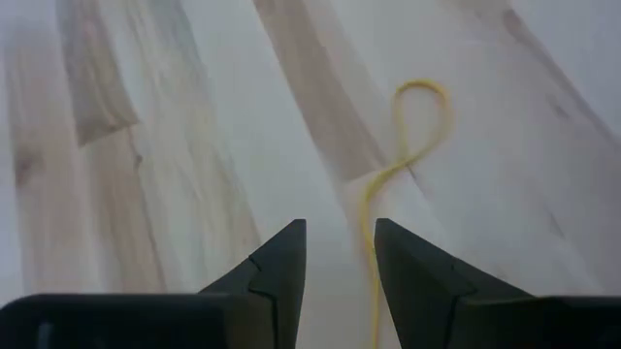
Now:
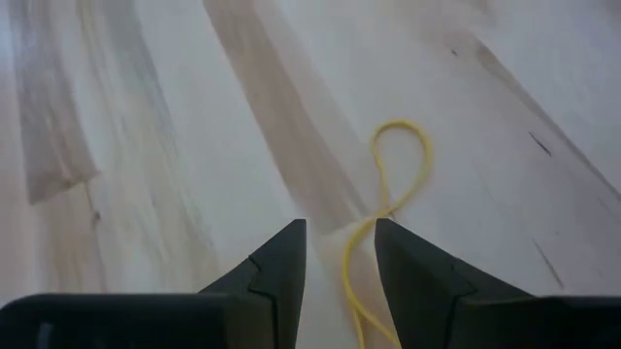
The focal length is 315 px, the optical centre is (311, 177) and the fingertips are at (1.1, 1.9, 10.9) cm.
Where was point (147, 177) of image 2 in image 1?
[183, 126]
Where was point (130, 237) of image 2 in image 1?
[170, 179]
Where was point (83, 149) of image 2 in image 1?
[124, 99]
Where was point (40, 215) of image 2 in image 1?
[88, 157]
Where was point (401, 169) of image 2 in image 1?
[420, 125]
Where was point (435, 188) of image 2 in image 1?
[450, 144]
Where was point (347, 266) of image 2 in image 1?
[365, 210]
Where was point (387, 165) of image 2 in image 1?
[407, 121]
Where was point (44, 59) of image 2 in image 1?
[83, 11]
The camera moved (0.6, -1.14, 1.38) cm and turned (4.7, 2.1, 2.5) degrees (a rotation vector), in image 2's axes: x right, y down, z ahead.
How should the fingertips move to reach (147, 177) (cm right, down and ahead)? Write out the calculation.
Same point in image 1: (183, 126)
Lens distortion: small
Without the rotation = (183, 126) rotated by (-4.7, -2.1, -2.5) degrees = (169, 158)
Disparity in x = 169 - 147 = 22 px
Pixels from centre = 169 - 311 = -142 px
Depth = (focal length * move right - pixels from centre * move ahead) / disparity = (315 * 0.6 - (-142) * 1.38) / 22 = (189 - (-195.96)) / 22 = 384.96 / 22 = 17.5 cm
Right of the camera = (x - centre x) * depth / focal length = (147 - 311) * 17.5 / 315 = -9.1 cm
Down from the camera = (y - centre y) * depth / focal length = (177 - 177) * 17.5 / 315 = 0.0 cm
From the fingertips = (right, down, depth) - fingertips = (-9.1, 0.0, 17.5) - (1.1, 1.9, 10.9) = (-10.2, -1.9, 6.6) cm
Between the fingers? no
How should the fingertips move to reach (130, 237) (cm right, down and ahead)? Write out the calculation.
Same point in image 1: (170, 179)
Lens distortion: small
Without the rotation = (170, 179) rotated by (-4.7, -2.1, -2.5) degrees = (156, 212)
Disparity in x = 156 - 130 = 26 px
Pixels from centre = 156 - 311 = -155 px
Depth = (focal length * move right - pixels from centre * move ahead) / disparity = (315 * 0.6 - (-155) * 1.38) / 26 = (189 - (-213.9)) / 26 = 402.9 / 26 = 15.5 cm
Right of the camera = (x - centre x) * depth / focal length = (130 - 311) * 15.5 / 315 = -8.9 cm
Down from the camera = (y - centre y) * depth / focal length = (237 - 177) * 15.5 / 315 = 3.0 cm
From the fingertips = (right, down, depth) - fingertips = (-8.9, 3.0, 15.5) - (1.1, 1.9, 10.9) = (-10.0, 1.1, 4.6) cm
Between the fingers? no
